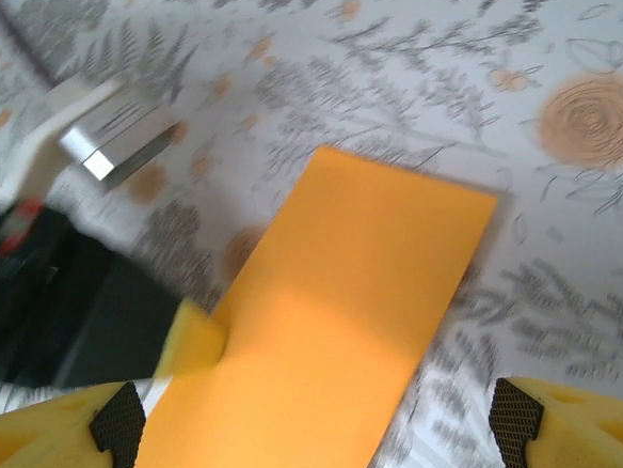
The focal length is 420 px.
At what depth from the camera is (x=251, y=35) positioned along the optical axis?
284mm

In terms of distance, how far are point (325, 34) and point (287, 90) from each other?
1.66 inches

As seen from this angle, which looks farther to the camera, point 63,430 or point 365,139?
point 365,139

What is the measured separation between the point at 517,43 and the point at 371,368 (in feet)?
0.567

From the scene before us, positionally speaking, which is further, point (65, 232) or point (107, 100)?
point (107, 100)

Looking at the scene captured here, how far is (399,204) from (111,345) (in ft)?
0.460

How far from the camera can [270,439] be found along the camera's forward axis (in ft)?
0.633

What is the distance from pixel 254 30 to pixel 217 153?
93 millimetres

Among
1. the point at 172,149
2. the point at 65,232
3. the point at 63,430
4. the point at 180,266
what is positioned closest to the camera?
the point at 63,430

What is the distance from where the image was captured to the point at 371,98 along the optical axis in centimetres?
23.0

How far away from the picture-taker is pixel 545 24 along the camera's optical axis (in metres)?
0.203

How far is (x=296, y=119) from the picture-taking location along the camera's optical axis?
246 mm

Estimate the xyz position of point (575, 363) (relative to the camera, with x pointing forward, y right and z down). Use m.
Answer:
(0.156, 0.100, 0.049)

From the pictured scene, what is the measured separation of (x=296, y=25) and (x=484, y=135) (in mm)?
147

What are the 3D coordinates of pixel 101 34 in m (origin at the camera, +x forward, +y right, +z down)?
(0.362, -0.182, -0.173)

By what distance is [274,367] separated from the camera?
0.662 ft

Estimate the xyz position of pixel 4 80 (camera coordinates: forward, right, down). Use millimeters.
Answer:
(408, -301, -150)

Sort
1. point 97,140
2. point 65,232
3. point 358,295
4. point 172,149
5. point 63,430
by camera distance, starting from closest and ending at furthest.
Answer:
point 63,430 → point 65,232 → point 97,140 → point 358,295 → point 172,149

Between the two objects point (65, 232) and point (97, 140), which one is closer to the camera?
point (65, 232)

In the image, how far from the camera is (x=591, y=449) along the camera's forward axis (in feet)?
0.204

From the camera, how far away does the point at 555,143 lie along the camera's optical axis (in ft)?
0.602

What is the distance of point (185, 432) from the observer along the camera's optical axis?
209 millimetres

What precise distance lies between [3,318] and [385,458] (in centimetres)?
15.0
